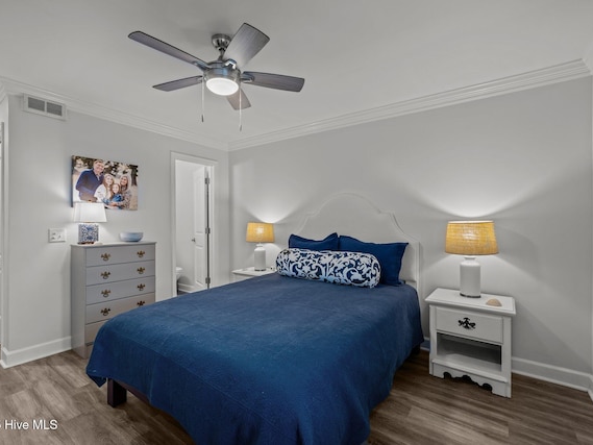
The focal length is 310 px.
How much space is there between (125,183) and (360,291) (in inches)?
111

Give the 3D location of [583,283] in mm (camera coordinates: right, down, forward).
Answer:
(2154, 462, 2318)

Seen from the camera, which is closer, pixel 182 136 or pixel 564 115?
pixel 564 115

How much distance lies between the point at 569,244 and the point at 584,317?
55 centimetres

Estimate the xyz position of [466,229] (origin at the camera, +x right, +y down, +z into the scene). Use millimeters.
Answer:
(1330, 57, 2412)

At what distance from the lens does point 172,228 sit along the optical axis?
3.93 metres

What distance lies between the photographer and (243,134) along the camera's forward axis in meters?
4.31

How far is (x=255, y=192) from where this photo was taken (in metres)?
4.37

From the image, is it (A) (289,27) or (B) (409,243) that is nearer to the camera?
(A) (289,27)

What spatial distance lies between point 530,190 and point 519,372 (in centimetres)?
150

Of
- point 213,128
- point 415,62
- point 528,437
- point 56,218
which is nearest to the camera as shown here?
point 528,437

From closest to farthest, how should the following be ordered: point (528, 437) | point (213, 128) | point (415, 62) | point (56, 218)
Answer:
point (528, 437) < point (415, 62) < point (56, 218) < point (213, 128)

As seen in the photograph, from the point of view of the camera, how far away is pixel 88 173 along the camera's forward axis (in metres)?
3.16

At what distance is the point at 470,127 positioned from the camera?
9.15 feet

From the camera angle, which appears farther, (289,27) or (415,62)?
(415,62)

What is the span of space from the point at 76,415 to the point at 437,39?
134 inches

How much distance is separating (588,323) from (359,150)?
2.44 meters

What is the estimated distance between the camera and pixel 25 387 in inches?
91.7

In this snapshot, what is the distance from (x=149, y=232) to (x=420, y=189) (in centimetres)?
312

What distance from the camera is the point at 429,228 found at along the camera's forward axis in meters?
2.98

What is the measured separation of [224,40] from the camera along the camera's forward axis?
2031 millimetres

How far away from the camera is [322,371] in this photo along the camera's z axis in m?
1.32

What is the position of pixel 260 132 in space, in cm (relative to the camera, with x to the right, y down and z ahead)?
(-50, -122, 419)
